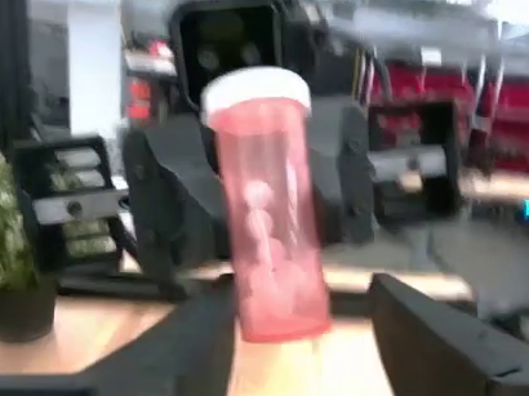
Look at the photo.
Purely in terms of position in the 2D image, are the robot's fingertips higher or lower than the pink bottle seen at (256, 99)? lower
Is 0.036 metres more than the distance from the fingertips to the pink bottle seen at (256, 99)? nope
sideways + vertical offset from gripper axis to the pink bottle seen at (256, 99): left 0.012 metres / up 0.047 metres
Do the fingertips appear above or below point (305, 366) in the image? above
